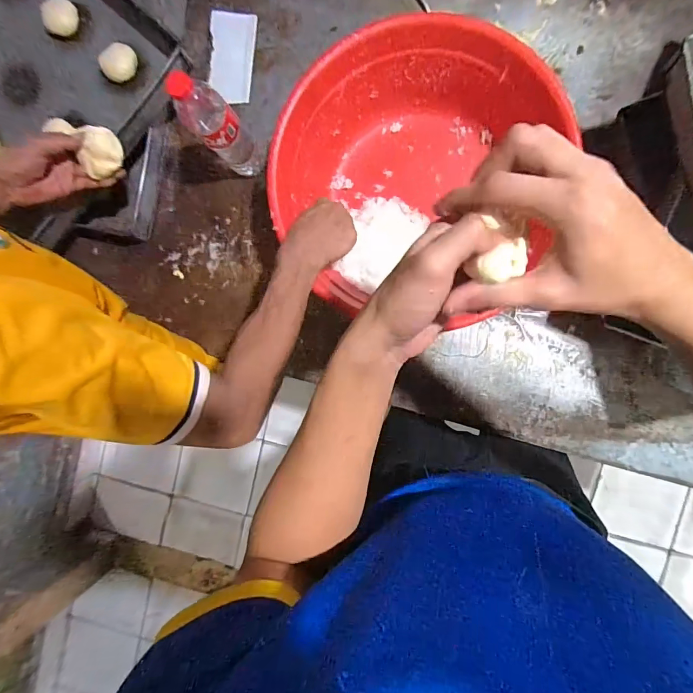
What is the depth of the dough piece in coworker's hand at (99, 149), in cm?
59.2
